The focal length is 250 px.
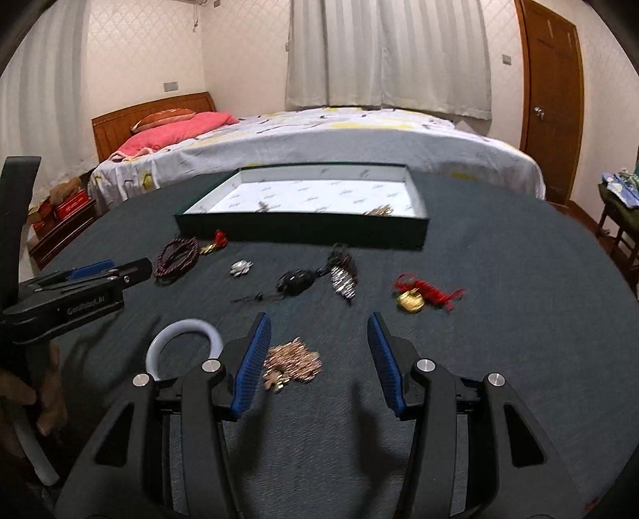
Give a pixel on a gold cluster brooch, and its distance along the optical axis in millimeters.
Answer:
[293, 361], 151 millimeters

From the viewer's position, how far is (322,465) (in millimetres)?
98

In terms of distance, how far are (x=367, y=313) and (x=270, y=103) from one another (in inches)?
87.40

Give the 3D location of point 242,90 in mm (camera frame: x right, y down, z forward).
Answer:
(-710, -1536, 1802)

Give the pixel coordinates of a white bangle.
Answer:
(184, 339)

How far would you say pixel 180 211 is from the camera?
1.036 feet

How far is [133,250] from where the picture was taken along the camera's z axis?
305 millimetres

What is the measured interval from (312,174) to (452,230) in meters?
0.268

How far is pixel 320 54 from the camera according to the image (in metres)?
1.447

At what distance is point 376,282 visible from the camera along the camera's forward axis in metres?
0.215

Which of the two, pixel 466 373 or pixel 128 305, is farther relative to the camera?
pixel 128 305

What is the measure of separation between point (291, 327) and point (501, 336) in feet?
0.555

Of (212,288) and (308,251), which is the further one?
(308,251)

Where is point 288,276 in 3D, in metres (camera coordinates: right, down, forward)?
(-0.026, 0.017, 0.209)

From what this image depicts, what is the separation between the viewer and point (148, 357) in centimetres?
14.5

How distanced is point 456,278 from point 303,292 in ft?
0.474

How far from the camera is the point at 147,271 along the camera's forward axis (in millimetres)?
166

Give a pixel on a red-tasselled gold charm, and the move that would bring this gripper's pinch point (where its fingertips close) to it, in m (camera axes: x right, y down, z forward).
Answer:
[415, 298], offset (0.076, -0.004, 0.056)

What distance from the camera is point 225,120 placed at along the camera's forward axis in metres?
1.474

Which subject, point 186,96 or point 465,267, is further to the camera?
point 186,96
